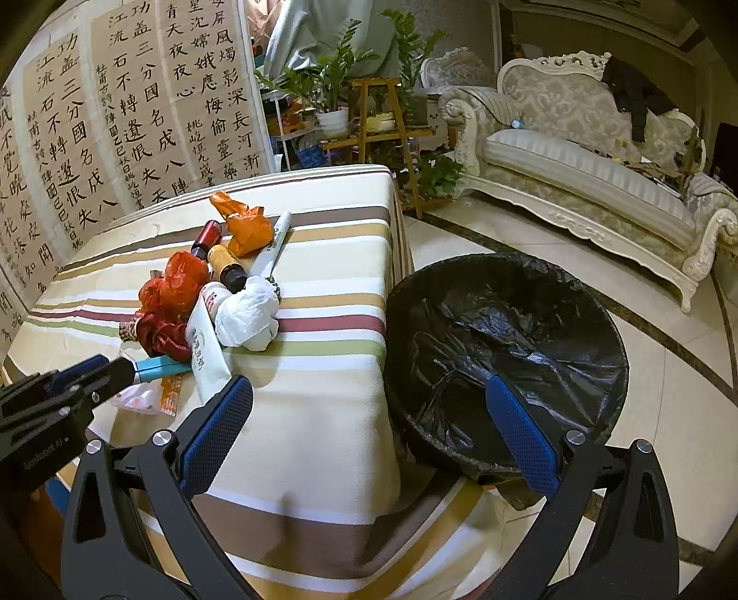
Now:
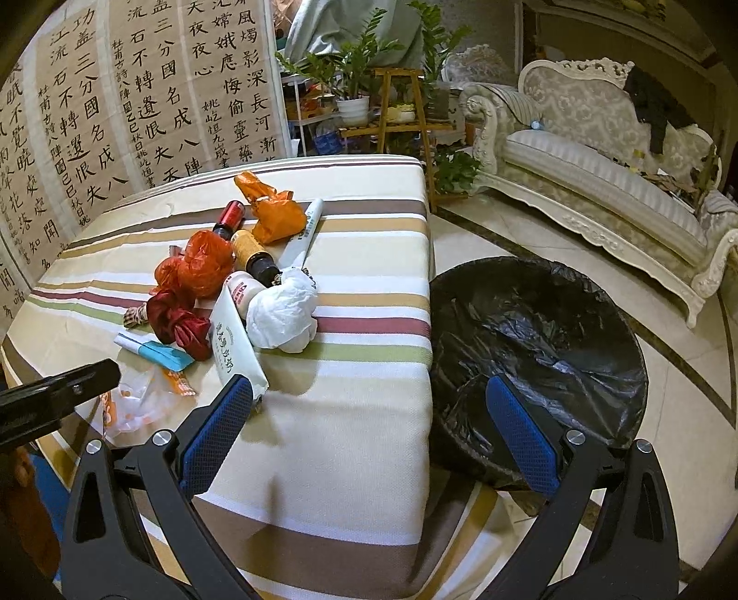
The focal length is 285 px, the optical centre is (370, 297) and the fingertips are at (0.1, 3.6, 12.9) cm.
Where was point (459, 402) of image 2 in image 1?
[435, 398]
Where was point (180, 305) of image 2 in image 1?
[163, 319]
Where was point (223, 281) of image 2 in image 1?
[199, 292]
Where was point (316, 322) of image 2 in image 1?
[277, 323]
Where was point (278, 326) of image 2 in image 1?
[240, 326]
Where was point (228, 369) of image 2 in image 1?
[199, 367]
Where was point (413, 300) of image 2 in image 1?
[366, 298]
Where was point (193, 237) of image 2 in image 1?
[172, 257]
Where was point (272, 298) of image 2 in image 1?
[235, 302]
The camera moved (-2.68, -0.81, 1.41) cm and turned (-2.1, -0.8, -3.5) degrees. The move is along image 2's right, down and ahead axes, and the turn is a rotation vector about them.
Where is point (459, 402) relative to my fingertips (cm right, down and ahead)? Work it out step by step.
Match in image 1: (435, 398)
Lens distortion: too large to triangulate
Depth by eye ≈ 28.5 cm
Right of the camera ≈ 9.7 cm
Down from the camera ≈ 11.4 cm
Offset = (right, down, depth) - fingertips = (9.7, 11.4, 28.5) - (0.1, 3.6, 12.9) = (9.6, 7.8, 15.6) cm
Between the fingers? no
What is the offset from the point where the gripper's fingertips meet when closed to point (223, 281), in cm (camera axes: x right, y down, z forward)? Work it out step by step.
Match in image 1: (199, 292)
Lens distortion: too large to triangulate
Depth by eye ≈ 19.1 cm
Right of the camera ≈ -10.9 cm
Down from the camera ≈ -1.2 cm
Offset = (right, down, depth) - fingertips = (-10.9, -1.2, 19.1) - (0.1, 3.6, 12.9) = (-11.0, -4.8, 6.2) cm
Between the fingers? no
